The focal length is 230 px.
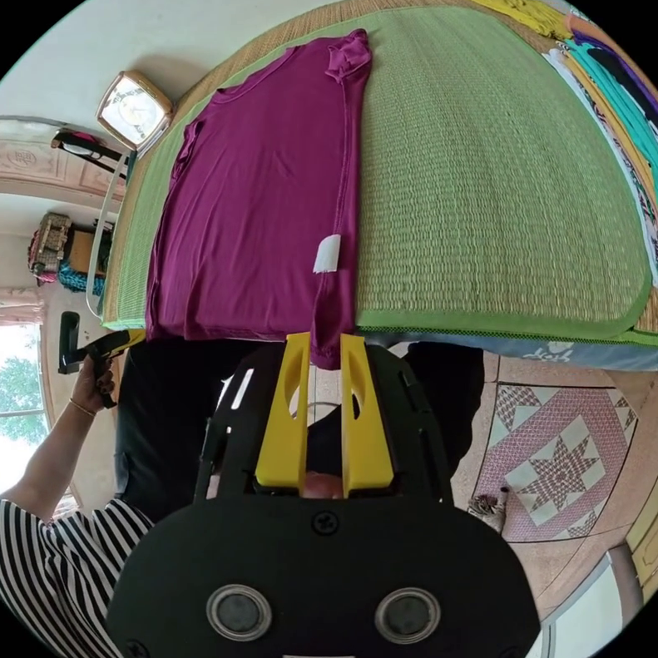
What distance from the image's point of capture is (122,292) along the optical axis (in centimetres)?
59.3

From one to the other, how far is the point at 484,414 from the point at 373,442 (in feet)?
2.51

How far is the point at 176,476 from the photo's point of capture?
0.30 meters

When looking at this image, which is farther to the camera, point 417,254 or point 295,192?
point 295,192

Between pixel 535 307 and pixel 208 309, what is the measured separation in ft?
1.23

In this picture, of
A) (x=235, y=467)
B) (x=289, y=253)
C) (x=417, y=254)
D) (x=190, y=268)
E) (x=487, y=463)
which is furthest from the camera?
(x=487, y=463)

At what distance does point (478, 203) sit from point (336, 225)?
5.37 inches

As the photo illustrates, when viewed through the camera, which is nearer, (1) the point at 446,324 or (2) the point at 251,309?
(1) the point at 446,324

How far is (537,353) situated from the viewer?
176 millimetres

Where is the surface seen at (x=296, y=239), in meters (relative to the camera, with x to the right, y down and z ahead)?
(-0.036, -0.100, 0.250)

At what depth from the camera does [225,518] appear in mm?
41

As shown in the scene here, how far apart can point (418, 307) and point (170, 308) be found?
407mm

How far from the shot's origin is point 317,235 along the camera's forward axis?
9.34 inches

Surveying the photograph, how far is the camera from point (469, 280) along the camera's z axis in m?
0.17

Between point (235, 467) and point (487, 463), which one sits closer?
point (235, 467)

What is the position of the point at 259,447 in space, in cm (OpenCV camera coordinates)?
(-2.1, 3.6, 6.5)

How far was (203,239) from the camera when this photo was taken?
13.34 inches

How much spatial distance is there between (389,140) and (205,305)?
32.0cm

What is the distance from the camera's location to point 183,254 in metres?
0.37

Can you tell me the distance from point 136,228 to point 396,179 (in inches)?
32.46

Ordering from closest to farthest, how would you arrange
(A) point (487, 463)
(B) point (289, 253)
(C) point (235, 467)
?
(C) point (235, 467) < (B) point (289, 253) < (A) point (487, 463)

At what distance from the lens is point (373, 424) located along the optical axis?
73mm

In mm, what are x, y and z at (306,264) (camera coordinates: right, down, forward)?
(-23, -68, 240)
